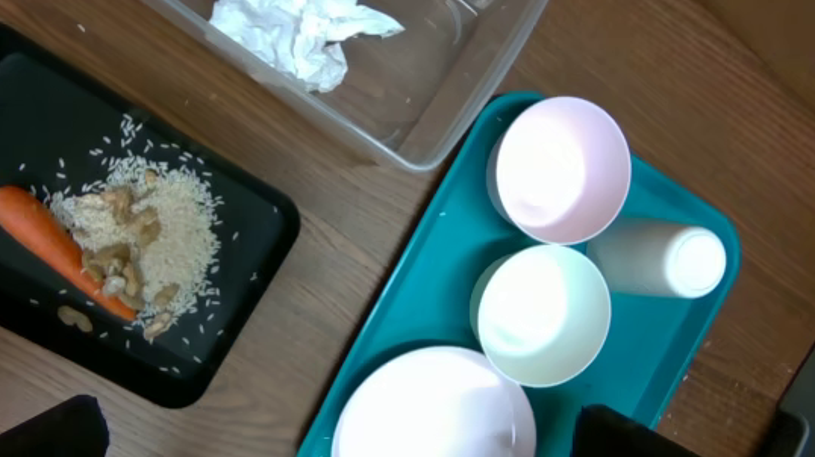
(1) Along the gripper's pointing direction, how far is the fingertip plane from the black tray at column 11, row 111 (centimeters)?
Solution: Approx. 30.7 cm.
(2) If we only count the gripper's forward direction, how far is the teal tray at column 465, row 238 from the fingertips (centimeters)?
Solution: Roughly 33.0 cm ahead of the tips.
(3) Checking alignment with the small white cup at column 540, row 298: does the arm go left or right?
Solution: I'm going with right.
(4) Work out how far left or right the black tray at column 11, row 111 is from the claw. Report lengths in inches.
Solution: Should be 9.9 in left.
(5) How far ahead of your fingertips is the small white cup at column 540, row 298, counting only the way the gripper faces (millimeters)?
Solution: About 304 mm.
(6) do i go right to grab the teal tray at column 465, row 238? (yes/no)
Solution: Yes
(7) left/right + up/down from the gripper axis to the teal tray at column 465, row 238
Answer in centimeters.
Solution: Aligning the claw with the teal tray at column 465, row 238 in gripper coordinates takes 11.0 cm right and 11.2 cm down.
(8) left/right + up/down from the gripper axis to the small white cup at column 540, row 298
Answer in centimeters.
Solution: Move the gripper 17.6 cm right and 16.0 cm down.
